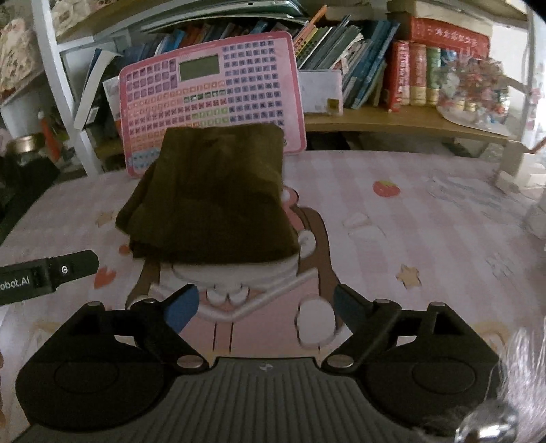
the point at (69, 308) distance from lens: 8.4 inches
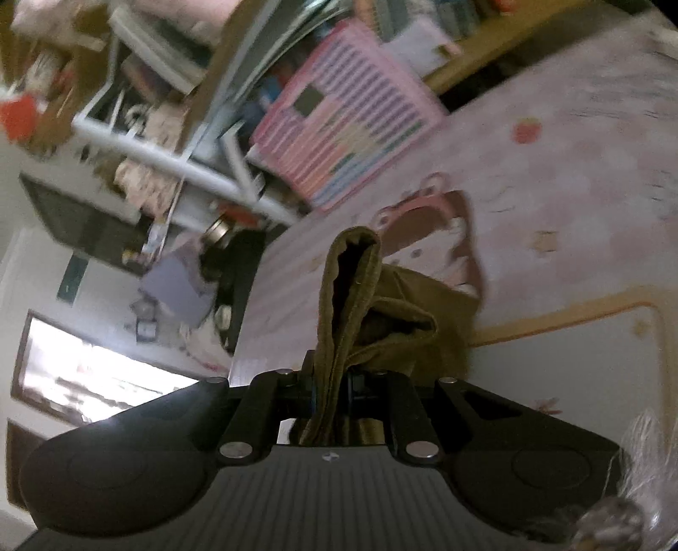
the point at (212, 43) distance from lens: 14.2 inches
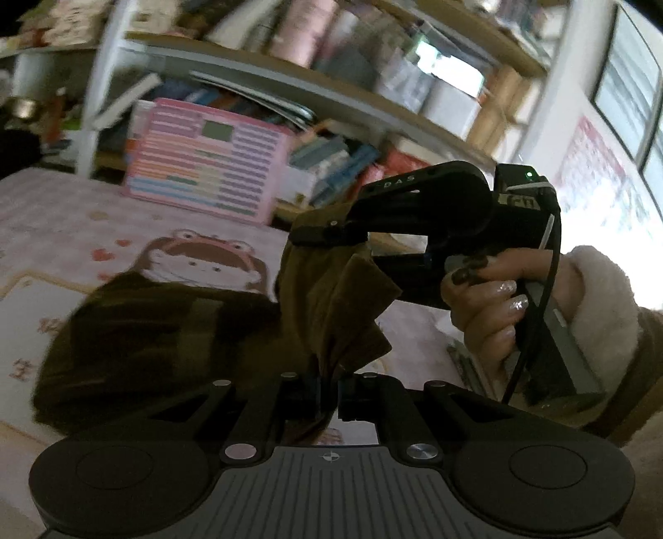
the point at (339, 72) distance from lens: 18.9 inches
